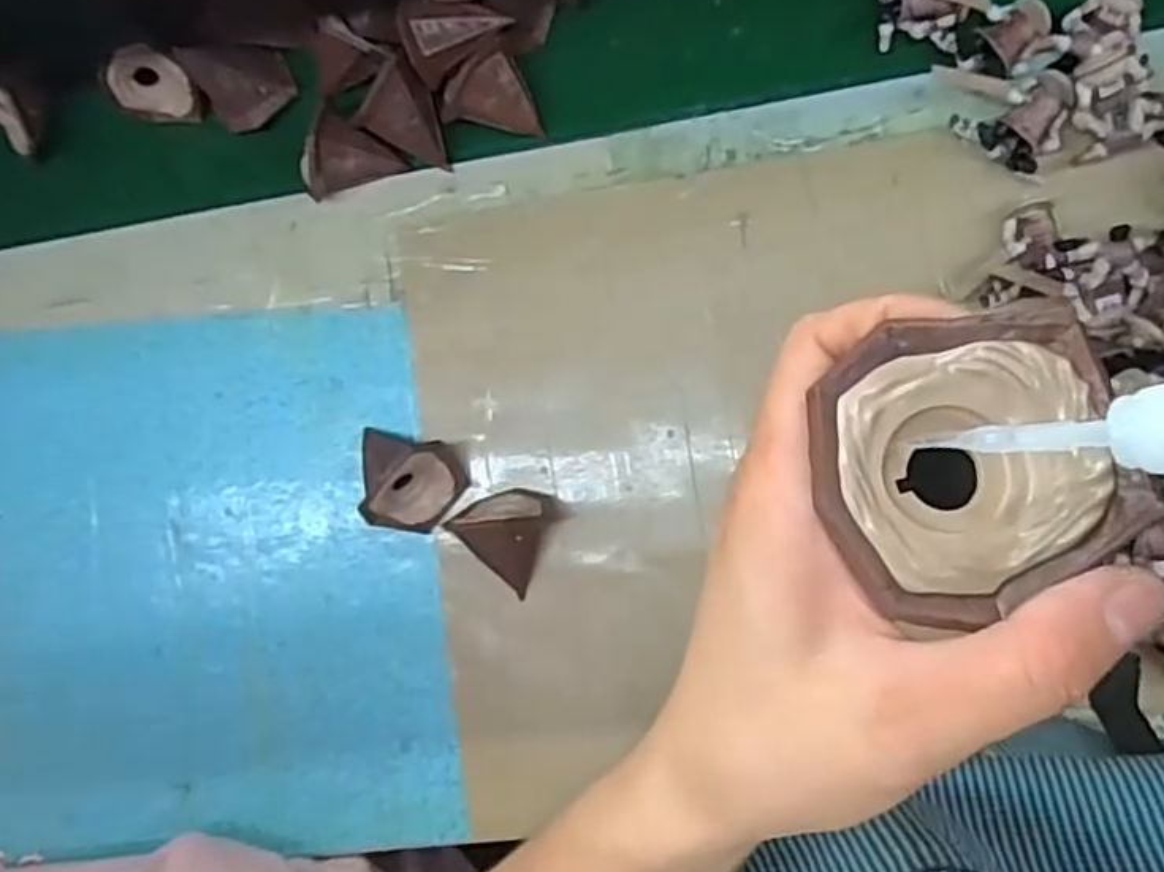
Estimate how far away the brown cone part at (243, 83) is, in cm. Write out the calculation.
Edges: (173, 52), (298, 93)
Real size ≈ 8.7 cm
Size in pixels = √((298 − 173)² + (93 − 52)²) = 132 px
Focal length ≈ 920 px
Distance = focal length × real size ÷ size in pixels = 920 × 8.7 ÷ 132 = 60.6 cm
